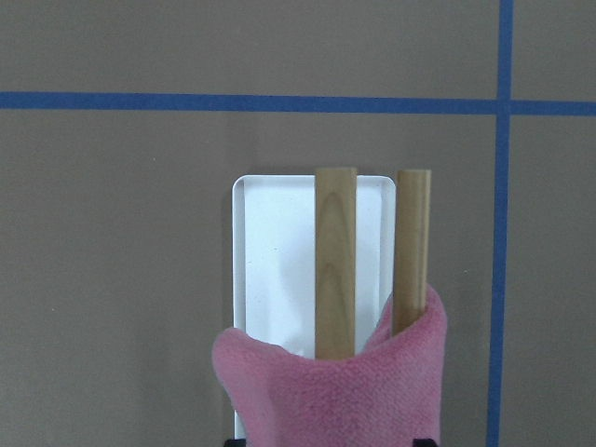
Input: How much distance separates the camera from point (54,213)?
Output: 0.263 m
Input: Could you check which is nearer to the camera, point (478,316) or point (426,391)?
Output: point (426,391)
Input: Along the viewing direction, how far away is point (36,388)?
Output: 0.271 m
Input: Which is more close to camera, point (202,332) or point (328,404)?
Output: point (328,404)
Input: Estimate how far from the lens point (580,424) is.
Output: 0.330 m
